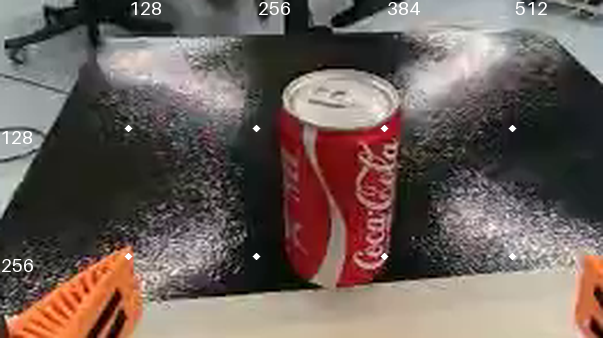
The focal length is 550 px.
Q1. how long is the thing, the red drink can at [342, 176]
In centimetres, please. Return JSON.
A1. {"answer_cm": 11.2}

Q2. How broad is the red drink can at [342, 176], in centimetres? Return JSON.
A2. {"answer_cm": 5.6}

